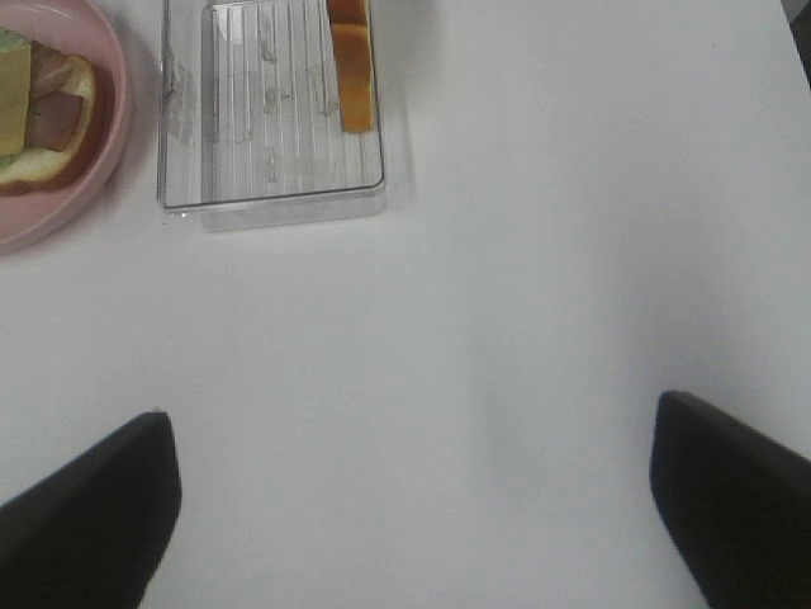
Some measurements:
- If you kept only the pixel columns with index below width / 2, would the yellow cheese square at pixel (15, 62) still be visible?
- yes
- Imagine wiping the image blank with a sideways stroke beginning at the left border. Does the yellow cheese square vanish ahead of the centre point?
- yes
